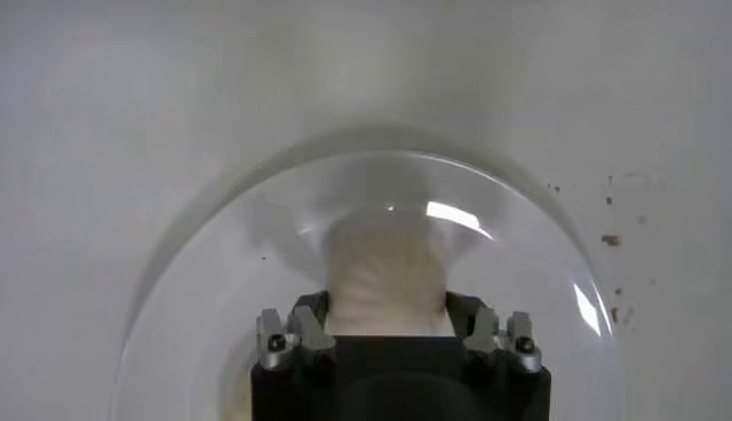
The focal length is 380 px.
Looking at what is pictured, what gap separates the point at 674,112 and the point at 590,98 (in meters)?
0.072

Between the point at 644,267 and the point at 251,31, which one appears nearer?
the point at 251,31

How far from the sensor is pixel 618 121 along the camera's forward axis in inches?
11.03

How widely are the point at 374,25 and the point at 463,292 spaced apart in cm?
19.1

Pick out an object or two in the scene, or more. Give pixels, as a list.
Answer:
- cream-white bun [383, 286]

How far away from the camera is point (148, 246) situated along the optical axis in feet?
0.764

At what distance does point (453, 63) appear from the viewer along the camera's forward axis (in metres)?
0.262

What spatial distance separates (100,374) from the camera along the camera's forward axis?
227 mm

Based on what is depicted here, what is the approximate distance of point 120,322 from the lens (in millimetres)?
230

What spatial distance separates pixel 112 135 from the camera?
0.760 ft

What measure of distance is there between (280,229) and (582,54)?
253 mm

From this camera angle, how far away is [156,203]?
9.22 inches

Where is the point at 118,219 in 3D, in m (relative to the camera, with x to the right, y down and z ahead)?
(-0.157, 0.004, 0.231)

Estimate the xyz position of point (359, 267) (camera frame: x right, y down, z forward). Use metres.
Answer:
(-0.007, 0.038, 0.258)

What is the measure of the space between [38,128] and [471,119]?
0.909ft

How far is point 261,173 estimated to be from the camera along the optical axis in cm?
24.3
